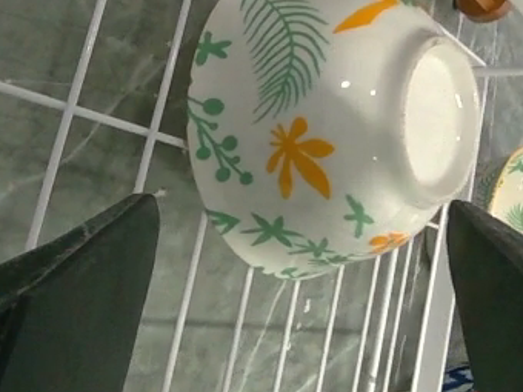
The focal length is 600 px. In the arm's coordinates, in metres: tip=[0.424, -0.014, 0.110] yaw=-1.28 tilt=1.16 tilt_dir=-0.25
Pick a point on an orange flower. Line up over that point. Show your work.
Orange flower: pixel (296, 154)
Spot straight below the gripper: (103, 195)
Error right in the image ≈ 0.016 m
Error up in the image ≈ 0.014 m
Image right, in the arm's axes = (cos(yaw), sin(yaw)) = (cos(-1.28), sin(-1.28)) = (0.287, -0.958)
Image up, in the arm's axes = (-sin(yaw), cos(yaw)) = (0.958, 0.287)
Move = error right × image right + error up × image up = 0.016 × (0.287, -0.958) + 0.014 × (0.958, 0.287) = (0.018, -0.011) m
Target = tip + move = (0.424, -0.014) + (0.018, -0.011) = (0.442, -0.025) m
Length of the move = √(0.018² + (-0.011)²) = 0.021 m
Lined up before the move (within 0.02 m)? 0.021 ≥ 0.02, so no
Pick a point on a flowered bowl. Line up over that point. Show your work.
Flowered bowl: pixel (333, 97)
Spot straight below the gripper: (103, 195)
Error right in the image ≈ 0.021 m
Error up in the image ≈ 0.030 m
Image right, in the arm's axes = (cos(yaw), sin(yaw)) = (cos(-1.28), sin(-1.28)) = (0.287, -0.958)
Image up, in the arm's axes = (-sin(yaw), cos(yaw)) = (0.958, 0.287)
Move = error right × image right + error up × image up = 0.021 × (0.287, -0.958) + 0.030 × (0.958, 0.287) = (0.035, -0.012) m
Target = tip + move = (0.424, -0.014) + (0.035, -0.012) = (0.459, -0.026) m
Length of the move = √(0.035² + (-0.012)²) = 0.037 m
Lined up before the move (within 0.02 m)? 0.037 ≥ 0.02, so no
